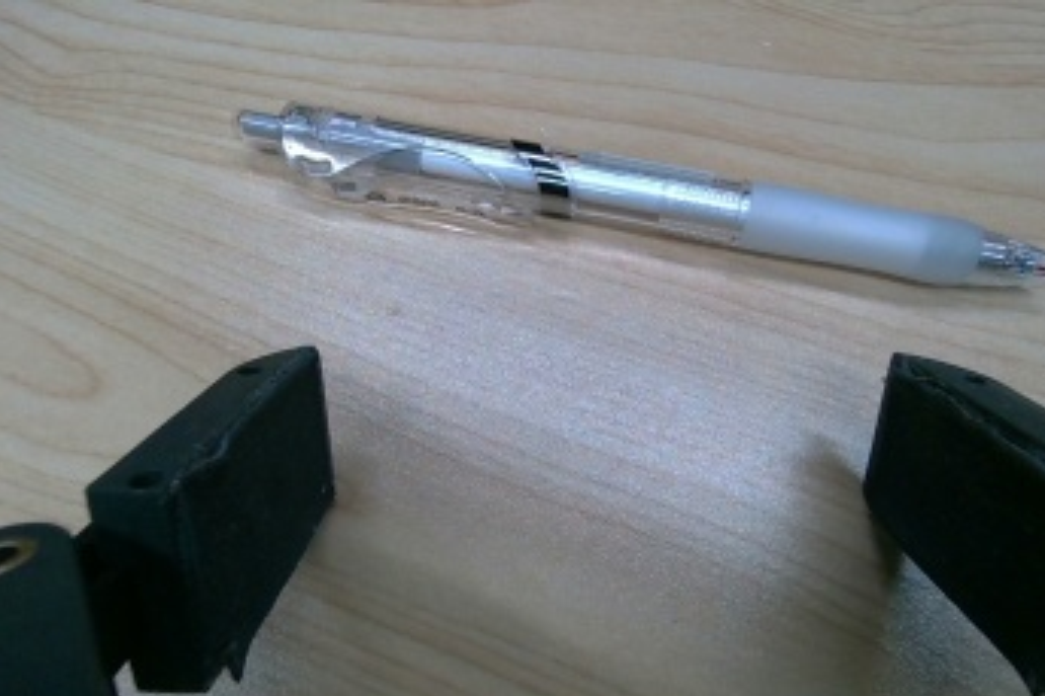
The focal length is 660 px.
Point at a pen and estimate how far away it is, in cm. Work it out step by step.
Position in the image: (390, 162)
Edge pixels: (645, 230), (656, 164)
Size in pixels = √((656 − 645)² + (230 − 164)²) = 67 px
True size ≈ 1.1 cm
Depth = focal length × true size / size in pixels = 660 × 1.1 / 67 = 10.8 cm
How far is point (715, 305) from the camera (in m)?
0.114
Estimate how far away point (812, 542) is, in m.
0.096
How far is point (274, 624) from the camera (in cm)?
9.0
